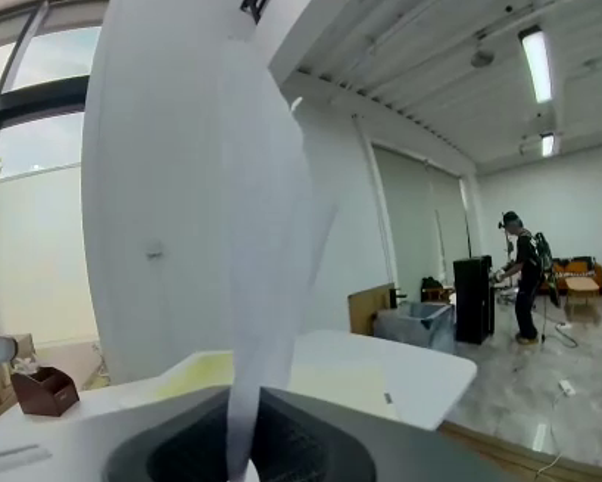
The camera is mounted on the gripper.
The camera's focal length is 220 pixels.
Checking the point at (352, 348) against the point at (193, 217), the one with less depth is the point at (352, 348).
Along the camera's viewing axis, the point at (167, 242) is 108 cm out.
The depth of the point at (314, 98) is 191 cm.
The camera depth at the point at (168, 279) is 105 cm.
